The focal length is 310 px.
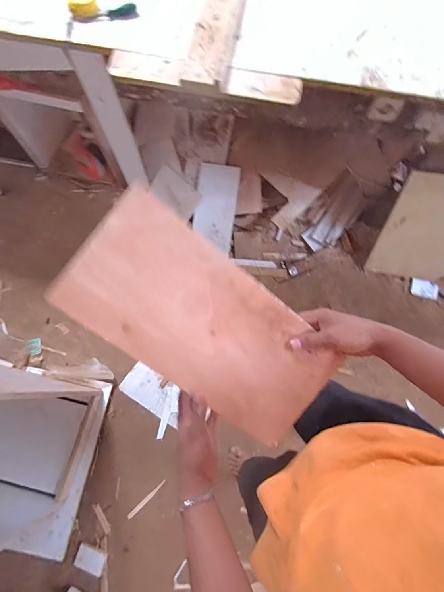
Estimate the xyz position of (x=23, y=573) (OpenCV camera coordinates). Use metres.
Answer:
(-0.747, 1.043, 1.152)

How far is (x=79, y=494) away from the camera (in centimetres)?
117.9

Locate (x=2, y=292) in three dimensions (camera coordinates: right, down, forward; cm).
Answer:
(-103.5, -1.8, 144.3)

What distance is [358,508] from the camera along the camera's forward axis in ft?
1.025

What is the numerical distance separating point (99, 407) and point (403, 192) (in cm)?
151.8

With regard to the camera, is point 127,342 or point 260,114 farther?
point 260,114

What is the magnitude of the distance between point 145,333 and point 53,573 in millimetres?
1402

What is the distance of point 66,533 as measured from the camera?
3.760 feet

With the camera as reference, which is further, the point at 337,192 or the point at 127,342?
the point at 337,192

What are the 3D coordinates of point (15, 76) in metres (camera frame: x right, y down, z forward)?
(-0.712, -0.759, 1.056)

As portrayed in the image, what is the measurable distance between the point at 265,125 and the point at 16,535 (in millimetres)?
1911

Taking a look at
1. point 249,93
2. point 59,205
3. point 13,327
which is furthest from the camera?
point 59,205

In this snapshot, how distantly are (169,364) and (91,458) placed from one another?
3.444 feet

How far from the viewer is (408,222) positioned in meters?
1.317

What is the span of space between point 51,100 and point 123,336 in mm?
1158

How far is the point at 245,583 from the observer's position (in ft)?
1.233

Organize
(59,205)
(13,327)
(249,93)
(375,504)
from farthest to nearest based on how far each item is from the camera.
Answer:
(59,205), (13,327), (249,93), (375,504)

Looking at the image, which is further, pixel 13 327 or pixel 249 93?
pixel 13 327

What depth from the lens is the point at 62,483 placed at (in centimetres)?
116.7

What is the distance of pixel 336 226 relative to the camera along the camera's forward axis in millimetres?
1459

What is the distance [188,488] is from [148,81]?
90.6 centimetres

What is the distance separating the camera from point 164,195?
1.433 meters

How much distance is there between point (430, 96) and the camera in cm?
78.2
